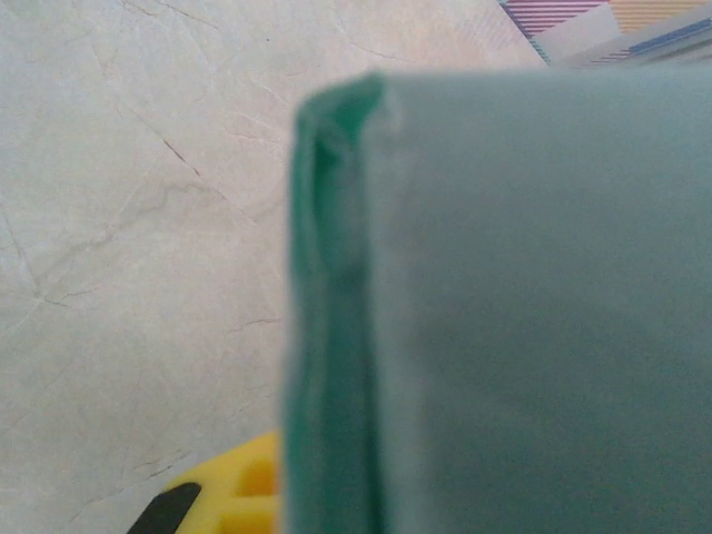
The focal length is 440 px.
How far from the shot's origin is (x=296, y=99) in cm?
21.6

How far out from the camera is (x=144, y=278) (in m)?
0.15

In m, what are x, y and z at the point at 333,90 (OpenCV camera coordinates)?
(-0.009, -0.097, 0.238)

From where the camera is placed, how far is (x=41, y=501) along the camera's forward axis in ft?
0.41

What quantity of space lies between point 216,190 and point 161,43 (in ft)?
0.19

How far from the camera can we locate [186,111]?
0.558 feet

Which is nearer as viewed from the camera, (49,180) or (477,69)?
(49,180)

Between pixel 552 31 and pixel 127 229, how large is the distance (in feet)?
1.95

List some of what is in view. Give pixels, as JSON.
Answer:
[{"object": "card", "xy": [523, 313]}]

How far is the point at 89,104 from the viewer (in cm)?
14.3

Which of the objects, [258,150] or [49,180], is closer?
[49,180]

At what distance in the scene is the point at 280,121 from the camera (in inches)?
8.15

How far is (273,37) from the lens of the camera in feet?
0.68

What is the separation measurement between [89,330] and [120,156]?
0.06 m

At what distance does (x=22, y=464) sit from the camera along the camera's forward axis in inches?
4.78

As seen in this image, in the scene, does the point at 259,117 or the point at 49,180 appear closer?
the point at 49,180

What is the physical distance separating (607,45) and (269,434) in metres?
0.67

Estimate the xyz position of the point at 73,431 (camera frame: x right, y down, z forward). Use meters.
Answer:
(-0.084, 0.049, 0.131)
